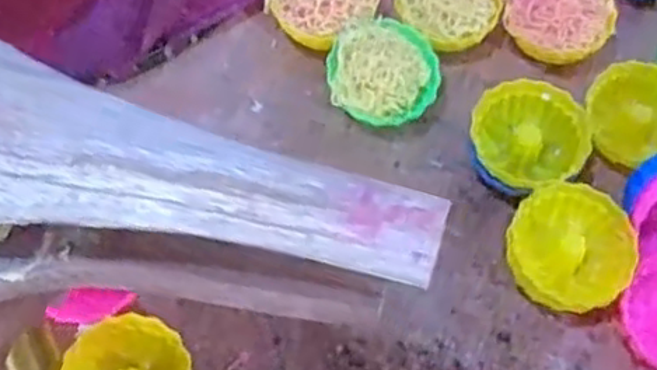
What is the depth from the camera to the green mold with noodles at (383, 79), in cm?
47.4
